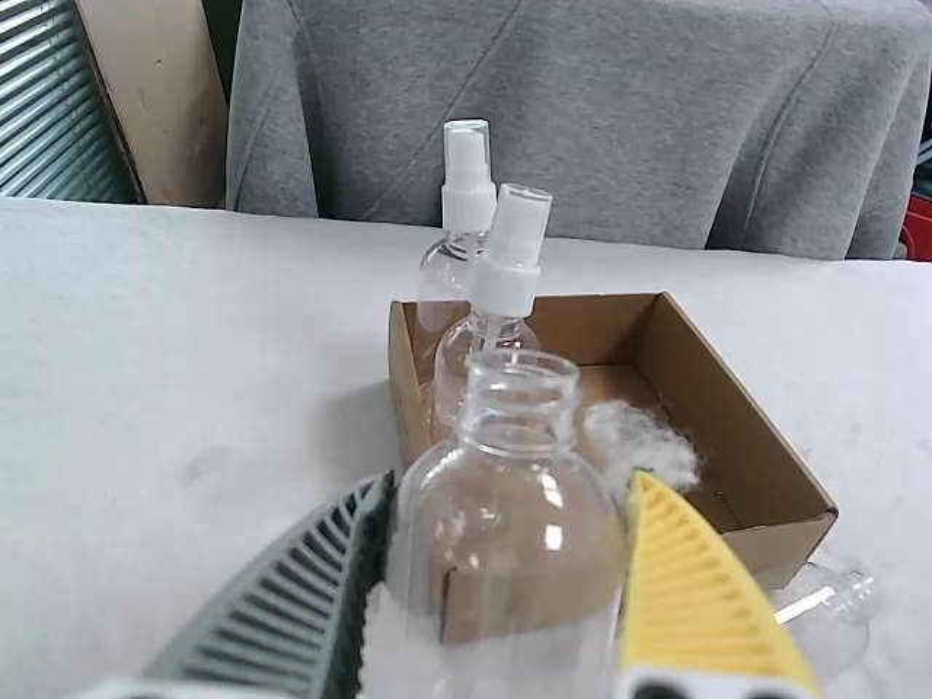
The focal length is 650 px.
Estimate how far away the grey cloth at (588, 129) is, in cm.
49.1
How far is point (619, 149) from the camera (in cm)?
45.6
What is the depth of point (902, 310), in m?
0.478
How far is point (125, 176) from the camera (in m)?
1.178
